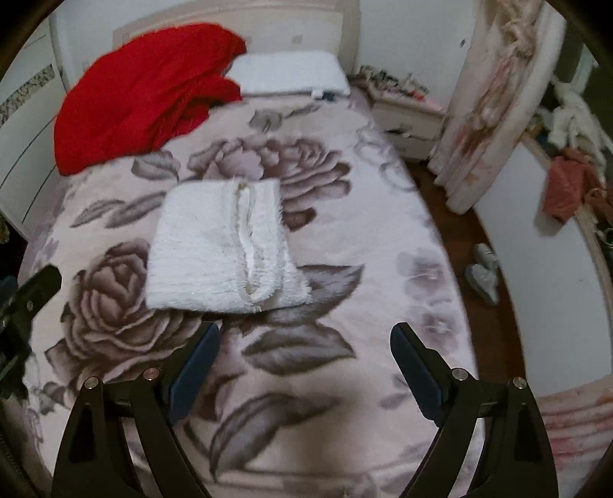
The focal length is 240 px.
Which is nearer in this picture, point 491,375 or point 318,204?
point 318,204

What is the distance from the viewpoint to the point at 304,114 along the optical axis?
635mm

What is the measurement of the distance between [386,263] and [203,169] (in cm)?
44.5

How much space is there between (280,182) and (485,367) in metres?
1.120

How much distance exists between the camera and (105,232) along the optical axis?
374mm

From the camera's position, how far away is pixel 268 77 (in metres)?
0.710

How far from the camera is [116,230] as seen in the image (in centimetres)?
38.0

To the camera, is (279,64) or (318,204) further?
(279,64)

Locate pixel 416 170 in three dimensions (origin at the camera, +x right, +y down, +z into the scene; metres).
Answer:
(0.704, -0.566, 1.279)

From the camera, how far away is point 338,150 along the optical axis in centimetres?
55.8

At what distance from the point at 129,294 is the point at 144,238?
0.117m

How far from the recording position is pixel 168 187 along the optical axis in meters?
0.447

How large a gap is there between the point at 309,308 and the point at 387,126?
1.163 metres

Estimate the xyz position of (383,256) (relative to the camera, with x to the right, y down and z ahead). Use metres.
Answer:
(0.145, -0.009, 0.416)

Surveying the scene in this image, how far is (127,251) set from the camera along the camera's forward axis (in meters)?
0.364

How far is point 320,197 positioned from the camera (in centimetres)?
47.0

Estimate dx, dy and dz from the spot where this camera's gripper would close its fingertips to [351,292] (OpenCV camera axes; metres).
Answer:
(0.075, 0.014, 0.245)

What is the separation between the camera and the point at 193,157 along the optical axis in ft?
1.636

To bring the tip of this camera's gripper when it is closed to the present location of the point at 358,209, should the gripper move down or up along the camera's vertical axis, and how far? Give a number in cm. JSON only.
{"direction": "up", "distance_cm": 14.2}

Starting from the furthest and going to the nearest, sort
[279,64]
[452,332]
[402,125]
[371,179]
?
[402,125] > [279,64] > [371,179] > [452,332]

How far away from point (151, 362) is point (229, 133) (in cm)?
57.3

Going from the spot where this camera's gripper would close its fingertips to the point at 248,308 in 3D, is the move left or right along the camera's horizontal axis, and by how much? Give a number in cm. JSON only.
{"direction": "left", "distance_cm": 7.6}

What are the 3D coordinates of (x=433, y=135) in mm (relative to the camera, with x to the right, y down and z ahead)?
(755, -736, 1085)

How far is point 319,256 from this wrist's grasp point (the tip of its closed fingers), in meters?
0.276

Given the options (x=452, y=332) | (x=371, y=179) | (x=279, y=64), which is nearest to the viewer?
(x=452, y=332)

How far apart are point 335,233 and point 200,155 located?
0.385m

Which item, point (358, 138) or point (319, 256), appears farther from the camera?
point (358, 138)
